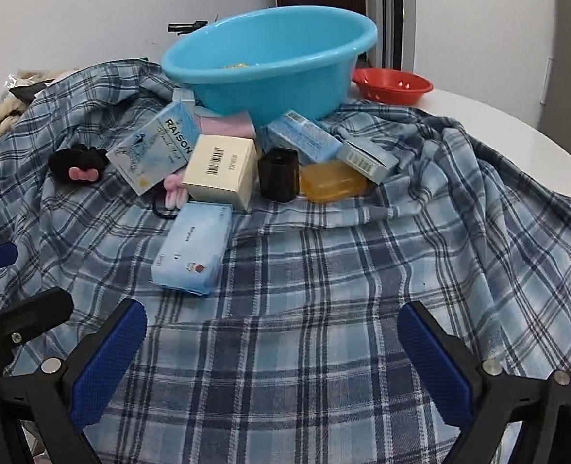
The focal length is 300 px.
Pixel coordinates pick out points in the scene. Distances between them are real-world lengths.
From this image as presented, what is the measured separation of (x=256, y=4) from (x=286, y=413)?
3.359 metres

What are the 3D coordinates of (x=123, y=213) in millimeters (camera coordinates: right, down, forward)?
(-167, -17, 276)

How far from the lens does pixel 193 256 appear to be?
200mm

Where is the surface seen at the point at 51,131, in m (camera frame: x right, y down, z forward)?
(-0.323, -0.136, 0.303)

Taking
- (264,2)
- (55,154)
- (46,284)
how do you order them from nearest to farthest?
(46,284) → (55,154) → (264,2)

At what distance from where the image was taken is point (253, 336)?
16.9 centimetres

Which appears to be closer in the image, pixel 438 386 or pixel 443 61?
pixel 438 386

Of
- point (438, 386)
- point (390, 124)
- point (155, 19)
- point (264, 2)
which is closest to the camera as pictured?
point (438, 386)

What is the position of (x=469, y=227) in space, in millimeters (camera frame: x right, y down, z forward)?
(150, -1, 210)

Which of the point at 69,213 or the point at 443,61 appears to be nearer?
the point at 69,213

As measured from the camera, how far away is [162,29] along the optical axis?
1.119m

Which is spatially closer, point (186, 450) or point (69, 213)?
point (186, 450)

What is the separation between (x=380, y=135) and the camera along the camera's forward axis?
329 mm

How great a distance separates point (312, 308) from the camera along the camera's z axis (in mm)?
177

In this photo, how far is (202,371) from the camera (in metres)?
0.160

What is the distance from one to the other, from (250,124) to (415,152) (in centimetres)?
18.0

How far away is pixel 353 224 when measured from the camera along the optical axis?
0.759 ft

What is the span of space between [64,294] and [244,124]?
0.807 feet

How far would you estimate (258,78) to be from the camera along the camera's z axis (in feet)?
0.877

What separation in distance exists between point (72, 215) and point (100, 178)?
5.9 centimetres

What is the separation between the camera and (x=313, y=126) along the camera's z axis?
30.9cm

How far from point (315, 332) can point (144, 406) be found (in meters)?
0.115

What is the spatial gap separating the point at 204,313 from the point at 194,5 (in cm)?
186.7
